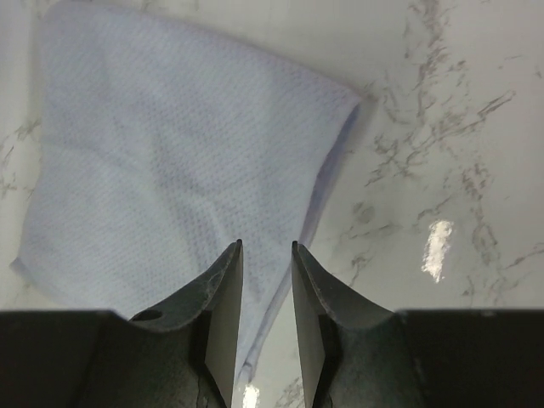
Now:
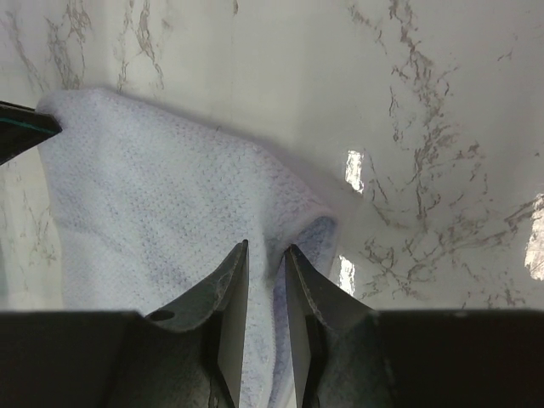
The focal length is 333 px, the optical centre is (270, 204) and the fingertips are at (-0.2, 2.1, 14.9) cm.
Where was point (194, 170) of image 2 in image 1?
[222, 80]
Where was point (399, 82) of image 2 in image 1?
[413, 14]
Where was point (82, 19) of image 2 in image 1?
out of view
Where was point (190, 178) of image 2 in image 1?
[217, 88]
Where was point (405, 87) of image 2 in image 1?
[416, 19]
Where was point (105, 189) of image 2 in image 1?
[112, 102]
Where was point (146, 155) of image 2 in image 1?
[171, 67]
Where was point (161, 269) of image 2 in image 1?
[170, 176]
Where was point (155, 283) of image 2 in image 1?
[161, 191]
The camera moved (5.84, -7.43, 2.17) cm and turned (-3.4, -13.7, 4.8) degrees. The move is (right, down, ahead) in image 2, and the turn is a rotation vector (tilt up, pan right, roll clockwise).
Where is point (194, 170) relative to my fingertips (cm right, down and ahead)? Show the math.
Match in image 1: (222, 80)
Lens distortion: small
Without the rotation = (222, 80) rotated by (3.4, 13.7, -4.8) degrees = (291, 59)
Disparity in y = 59 - 170 = -111 px
Pixels from centre = 59 - 204 = -145 px
Depth = (focal length * move down - pixels from centre * move ahead) / disparity = (333 * (-7.43) - (-145) * 2.17) / (-111) = (-2474.19 - (-314.65)) / (-111) = -2159.54 / (-111) = 19.5 cm
Right of the camera = (x - centre x) * depth / focal length = (194 - 270) * 19.5 / 333 = -4.5 cm
Down from the camera = (y - centre y) * depth / focal length = (170 - 204) * 19.5 / 333 = -2.0 cm
From the fingertips = (right, down, depth) - fingertips = (-4.5, -2.0, 19.5) - (-0.2, 2.1, 14.9) = (-4.3, -4.1, 4.6) cm
Between the fingers? no
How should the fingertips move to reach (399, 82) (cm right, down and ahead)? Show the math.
Match in image 1: (413, 14)
Lens distortion: small
Without the rotation = (413, 14) rotated by (3.4, 13.7, -4.8) degrees = (507, -61)
Disparity in y = -61 - 82 = -143 px
Pixels from centre = -61 - 204 = -265 px
Depth = (focal length * move down - pixels from centre * move ahead) / disparity = (333 * (-7.43) - (-265) * 2.17) / (-143) = (-2474.19 - (-575.05)) / (-143) = -1899.14 / (-143) = 13.3 cm
Right of the camera = (x - centre x) * depth / focal length = (399 - 270) * 13.3 / 333 = 5.2 cm
Down from the camera = (y - centre y) * depth / focal length = (82 - 204) * 13.3 / 333 = -4.9 cm
From the fingertips = (right, down, depth) - fingertips = (5.2, -4.9, 13.3) - (-0.2, 2.1, 14.9) = (5.4, -7.0, -1.6) cm
Between the fingers? no
